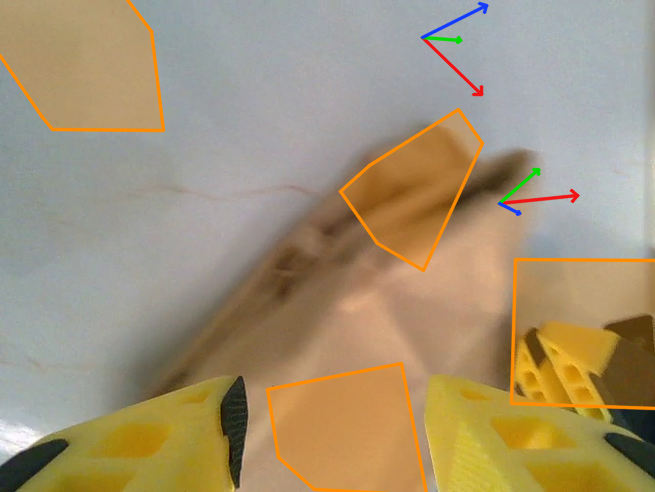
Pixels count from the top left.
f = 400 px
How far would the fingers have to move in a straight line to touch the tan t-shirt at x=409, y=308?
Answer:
Around 9.3 centimeters.
